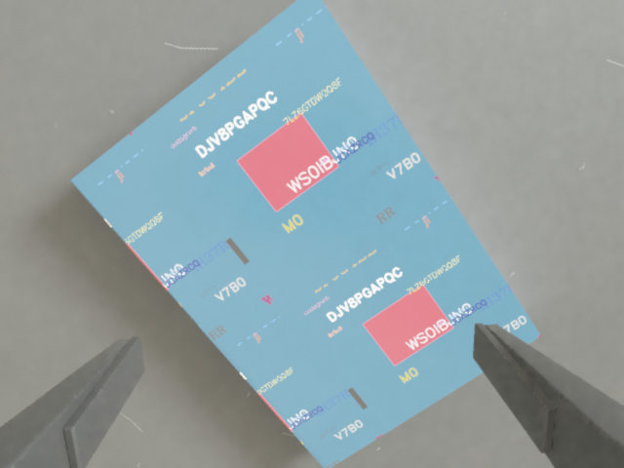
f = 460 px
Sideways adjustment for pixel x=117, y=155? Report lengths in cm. left 8.2
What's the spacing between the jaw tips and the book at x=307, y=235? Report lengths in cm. 8.9
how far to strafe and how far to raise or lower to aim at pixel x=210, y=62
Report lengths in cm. left 4.4; up 8.8
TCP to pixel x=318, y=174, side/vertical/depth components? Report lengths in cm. right 0.6; up 3.9; forward 8.7
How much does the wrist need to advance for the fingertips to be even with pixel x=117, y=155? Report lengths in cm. 8.6
